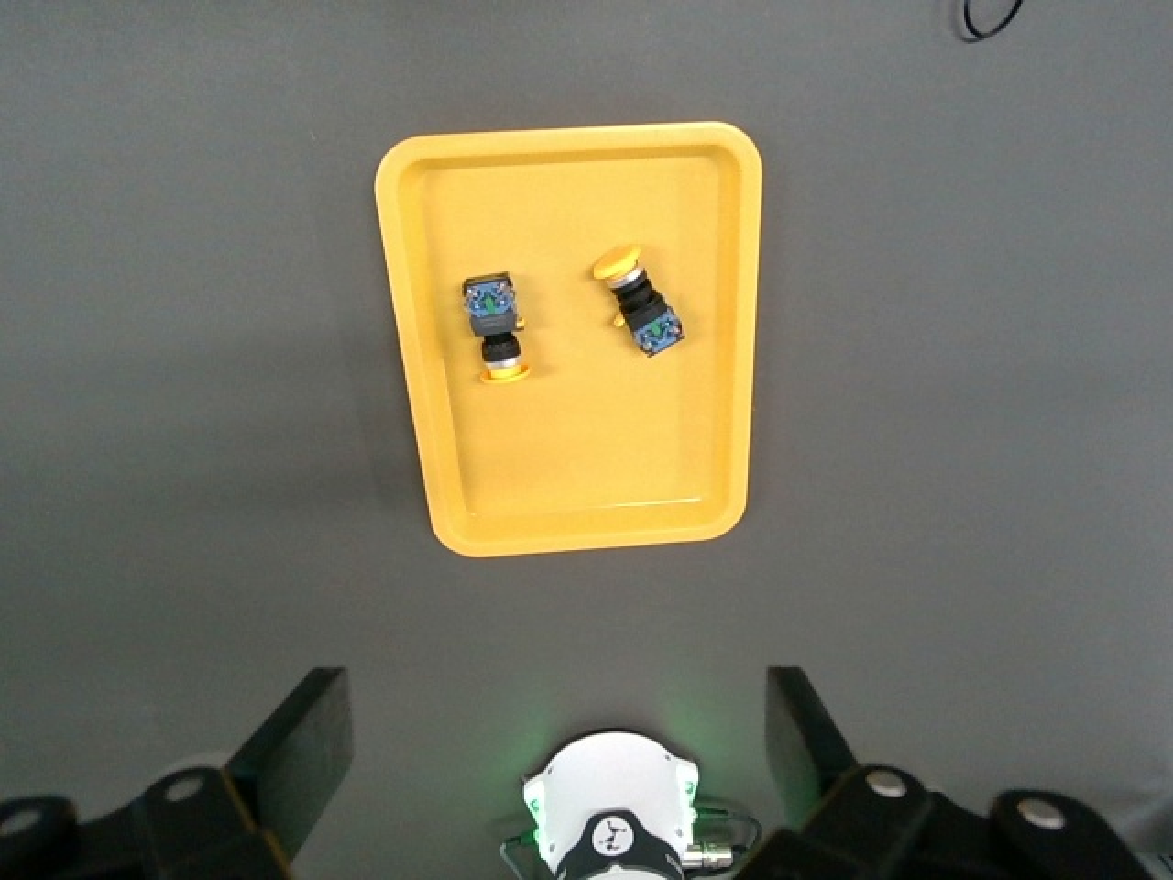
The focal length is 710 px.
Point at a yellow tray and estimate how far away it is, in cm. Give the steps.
Position in the image: (616, 448)
Edge pixels: (566, 129), (585, 546)
Size in the image = √((585 − 566)² + (546 − 129)²) = 417 px
Physical size ≈ 33.1 cm
Distance from the camera = focal length × physical size / size in the image = 710 × 33.1 / 417 = 56.4 cm
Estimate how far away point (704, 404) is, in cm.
58.9
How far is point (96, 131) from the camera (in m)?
0.477
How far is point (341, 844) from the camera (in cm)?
79.2
